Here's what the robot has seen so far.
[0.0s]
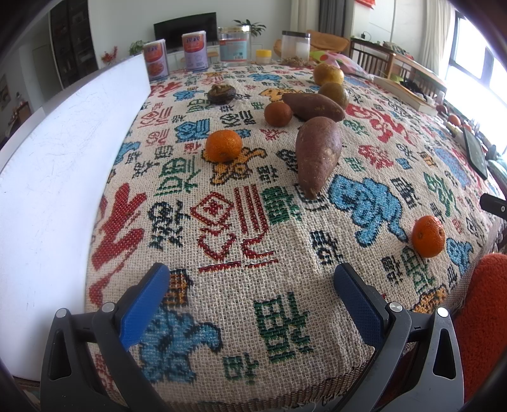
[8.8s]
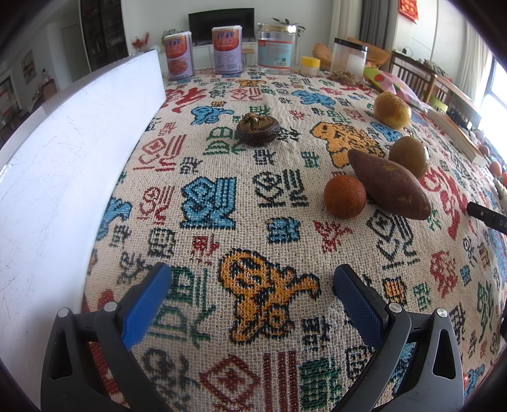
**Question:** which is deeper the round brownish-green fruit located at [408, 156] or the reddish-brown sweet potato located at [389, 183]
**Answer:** The round brownish-green fruit

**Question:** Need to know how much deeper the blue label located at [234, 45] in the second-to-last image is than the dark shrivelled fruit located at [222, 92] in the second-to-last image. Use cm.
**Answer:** 14.4 cm

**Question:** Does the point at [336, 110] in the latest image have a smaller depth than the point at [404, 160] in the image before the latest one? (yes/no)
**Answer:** No

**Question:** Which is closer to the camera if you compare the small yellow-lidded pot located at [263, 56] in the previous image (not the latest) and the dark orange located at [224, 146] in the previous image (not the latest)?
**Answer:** The dark orange

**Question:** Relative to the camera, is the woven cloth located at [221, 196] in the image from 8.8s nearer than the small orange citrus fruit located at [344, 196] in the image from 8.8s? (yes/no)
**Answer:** No

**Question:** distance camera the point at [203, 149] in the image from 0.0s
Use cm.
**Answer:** 18.6 cm

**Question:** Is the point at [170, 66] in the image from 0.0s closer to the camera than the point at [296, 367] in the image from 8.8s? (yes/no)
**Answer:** No

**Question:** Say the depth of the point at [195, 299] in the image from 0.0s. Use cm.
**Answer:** 10.2 cm

